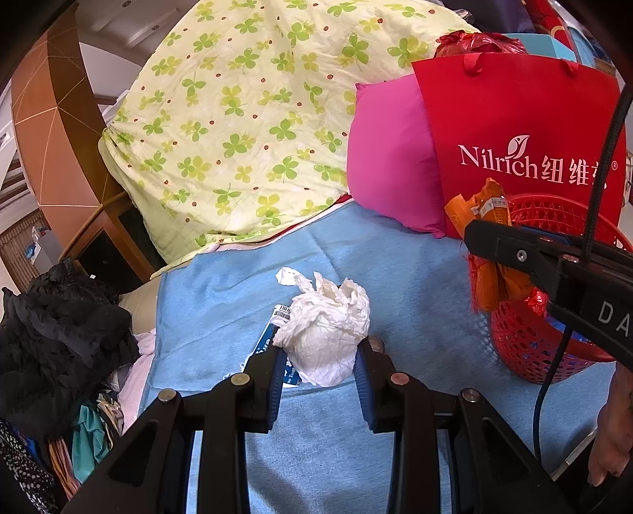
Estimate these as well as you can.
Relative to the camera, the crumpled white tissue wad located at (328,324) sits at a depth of 9.8 cm.
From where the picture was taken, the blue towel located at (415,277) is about 37.6 cm away.
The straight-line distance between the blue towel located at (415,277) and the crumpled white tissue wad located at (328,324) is 32.1 cm.
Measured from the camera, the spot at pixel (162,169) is 77.8 cm away.
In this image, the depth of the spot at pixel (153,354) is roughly 53.1 cm.
